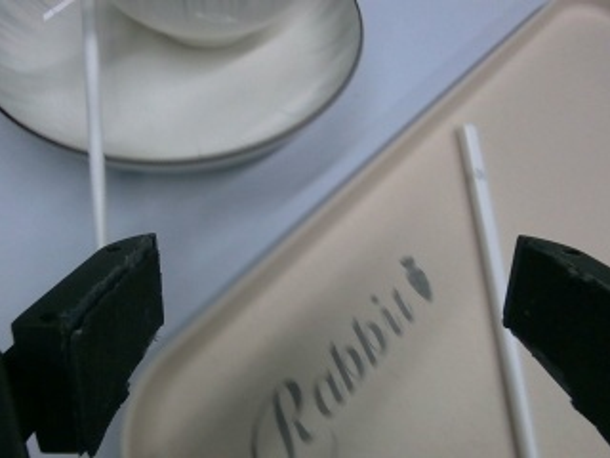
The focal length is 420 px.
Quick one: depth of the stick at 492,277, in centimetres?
18.3 centimeters
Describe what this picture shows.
Two dark gripper jaws are seen above a pale surface with a beige tray marked "Rabbit", a white dish with a dark rim, and two thin white sticks, one of them over the tray.
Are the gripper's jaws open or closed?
The gripper's jaws are open.
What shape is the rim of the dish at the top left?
The rim of the dish is round.
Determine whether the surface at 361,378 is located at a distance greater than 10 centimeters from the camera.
yep
